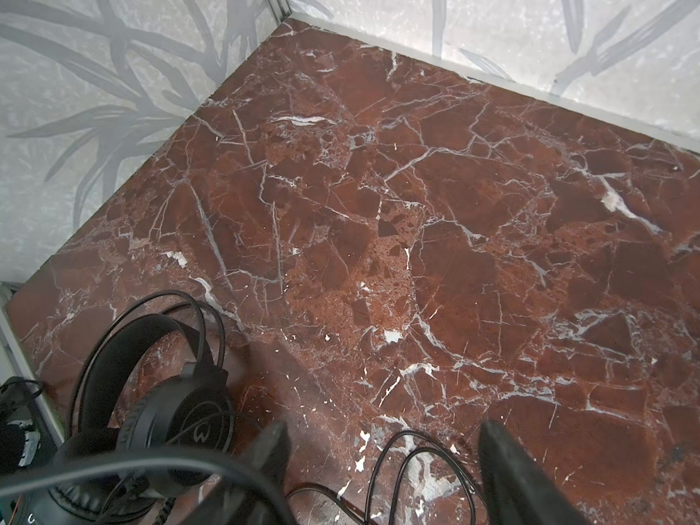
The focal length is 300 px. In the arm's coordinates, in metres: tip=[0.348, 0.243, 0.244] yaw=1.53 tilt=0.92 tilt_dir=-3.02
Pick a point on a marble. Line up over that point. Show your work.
Marble: at (456, 256)
Going straight down, the gripper lands at: (423, 418)
Gap right in the picture ~ 0.050 m
Gap up in the picture ~ 0.165 m
Picture right, in the arm's axes = (cos(yaw), sin(yaw)) = (cos(1.53), sin(1.53)) = (0.041, 0.999)
Picture up, in the arm's axes = (-sin(yaw), cos(yaw)) = (-0.999, 0.041)
Move = gap right * picture right + gap up * picture up = 0.050 * (0.041, 0.999) + 0.165 * (-0.999, 0.041) = (-0.163, 0.057) m
New position = tip + move = (0.348, 0.243) + (-0.163, 0.057) = (0.185, 0.300) m
Length of the move = sqrt((-0.163)**2 + 0.057**2) = 0.173 m
Lined up to begin with (within 0.02 m)? 0.173 >= 0.02, so no
